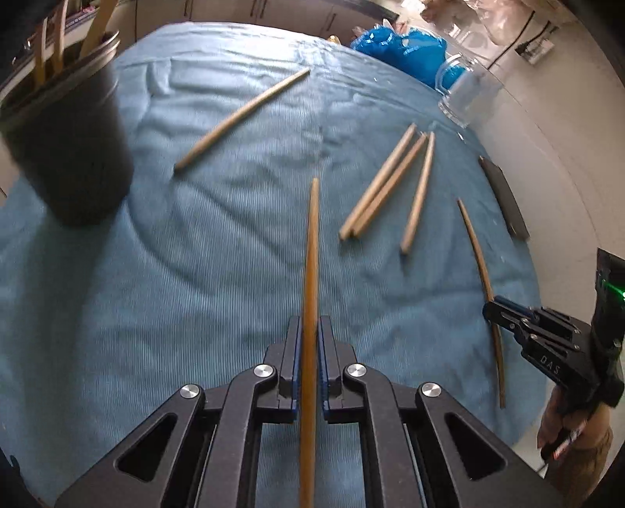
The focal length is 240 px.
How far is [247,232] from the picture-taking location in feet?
0.463

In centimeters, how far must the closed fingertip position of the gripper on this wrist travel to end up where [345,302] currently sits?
2.9

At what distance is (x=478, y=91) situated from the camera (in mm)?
293

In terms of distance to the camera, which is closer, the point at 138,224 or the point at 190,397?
the point at 190,397

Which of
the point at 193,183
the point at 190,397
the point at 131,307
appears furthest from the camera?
the point at 193,183

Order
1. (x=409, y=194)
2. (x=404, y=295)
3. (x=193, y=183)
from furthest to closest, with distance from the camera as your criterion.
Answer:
(x=409, y=194) > (x=404, y=295) > (x=193, y=183)

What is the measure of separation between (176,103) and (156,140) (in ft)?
0.181

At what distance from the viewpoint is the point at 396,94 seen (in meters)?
0.307

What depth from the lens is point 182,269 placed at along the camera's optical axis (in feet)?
0.393

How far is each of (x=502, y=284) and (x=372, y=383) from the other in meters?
0.259

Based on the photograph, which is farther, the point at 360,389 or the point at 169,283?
the point at 169,283

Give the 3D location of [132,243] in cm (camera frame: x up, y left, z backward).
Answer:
(1.1, 10.5, -11.3)

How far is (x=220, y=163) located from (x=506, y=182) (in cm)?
48.4

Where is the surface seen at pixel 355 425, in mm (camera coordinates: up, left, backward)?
(-98, -27, -117)

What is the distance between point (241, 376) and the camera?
7.5 cm

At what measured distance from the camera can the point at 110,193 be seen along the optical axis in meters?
0.104

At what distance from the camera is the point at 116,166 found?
0.322ft

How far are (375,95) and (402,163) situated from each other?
14.8cm

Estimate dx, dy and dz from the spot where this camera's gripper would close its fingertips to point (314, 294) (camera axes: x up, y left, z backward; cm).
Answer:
(1.6, -0.3, -0.4)

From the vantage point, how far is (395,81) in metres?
0.338

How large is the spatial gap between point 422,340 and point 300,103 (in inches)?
9.60

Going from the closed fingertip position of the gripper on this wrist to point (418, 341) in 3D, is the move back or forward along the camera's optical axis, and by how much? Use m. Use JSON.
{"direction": "forward", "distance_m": 0.022}

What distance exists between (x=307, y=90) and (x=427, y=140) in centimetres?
17.6

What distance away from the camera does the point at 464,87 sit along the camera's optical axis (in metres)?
0.307

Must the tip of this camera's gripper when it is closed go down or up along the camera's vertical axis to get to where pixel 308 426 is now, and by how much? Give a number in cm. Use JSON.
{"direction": "down", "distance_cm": 4.8}

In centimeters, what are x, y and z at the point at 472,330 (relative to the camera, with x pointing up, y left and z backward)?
(-6.3, -14.8, -17.6)

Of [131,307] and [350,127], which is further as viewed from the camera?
[350,127]
